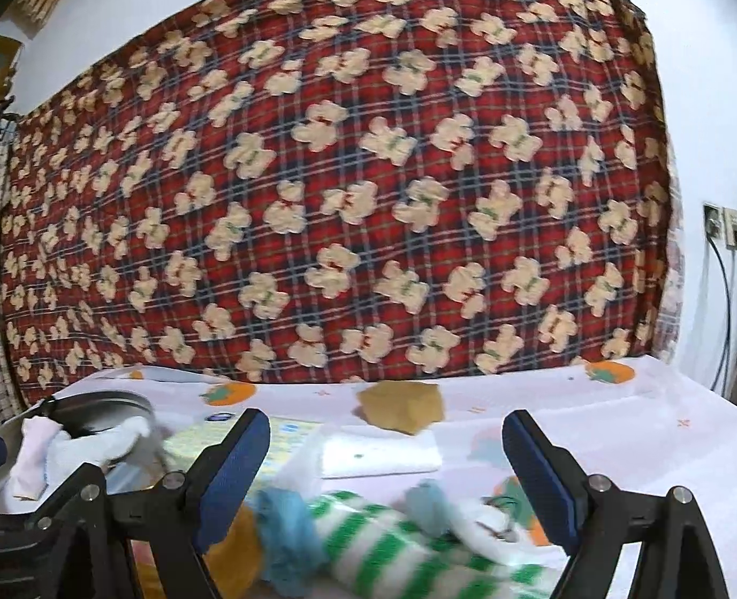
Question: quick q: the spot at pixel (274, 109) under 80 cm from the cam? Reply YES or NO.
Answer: YES

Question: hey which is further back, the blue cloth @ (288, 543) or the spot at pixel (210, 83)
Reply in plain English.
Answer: The spot at pixel (210, 83).

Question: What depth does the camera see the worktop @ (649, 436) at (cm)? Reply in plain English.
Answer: The camera is 23.4 cm from the worktop @ (649, 436).

